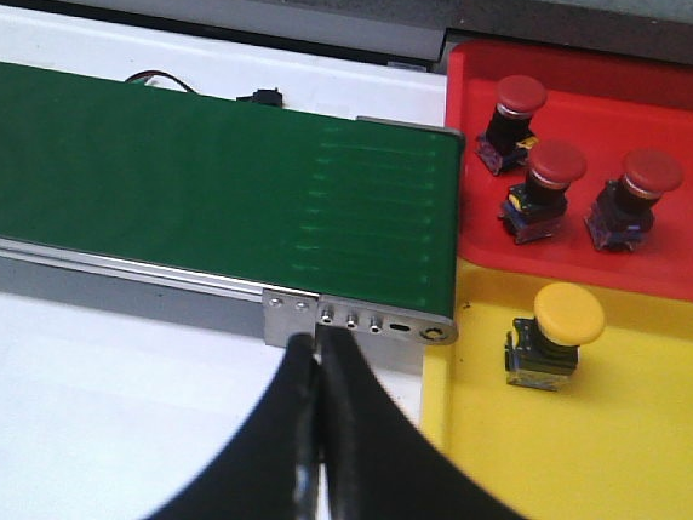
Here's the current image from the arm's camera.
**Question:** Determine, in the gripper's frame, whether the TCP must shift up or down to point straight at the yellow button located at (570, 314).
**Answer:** down

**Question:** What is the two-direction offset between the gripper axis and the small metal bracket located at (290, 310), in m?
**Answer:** 0.019 metres left and 0.108 metres down

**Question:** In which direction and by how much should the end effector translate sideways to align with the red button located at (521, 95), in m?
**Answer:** 0.147 metres right

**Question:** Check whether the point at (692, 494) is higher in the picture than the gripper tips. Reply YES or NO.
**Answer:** NO

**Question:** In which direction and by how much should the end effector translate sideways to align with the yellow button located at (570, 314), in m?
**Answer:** 0.136 metres right

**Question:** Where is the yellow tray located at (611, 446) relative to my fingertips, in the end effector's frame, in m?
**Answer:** 0.175 metres right, 0.188 metres down and 0.195 metres forward

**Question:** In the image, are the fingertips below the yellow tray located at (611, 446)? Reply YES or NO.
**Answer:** NO

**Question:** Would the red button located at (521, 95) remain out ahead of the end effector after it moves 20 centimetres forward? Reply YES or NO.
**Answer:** YES

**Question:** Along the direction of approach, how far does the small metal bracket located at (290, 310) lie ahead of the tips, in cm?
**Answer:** 21.5 centimetres

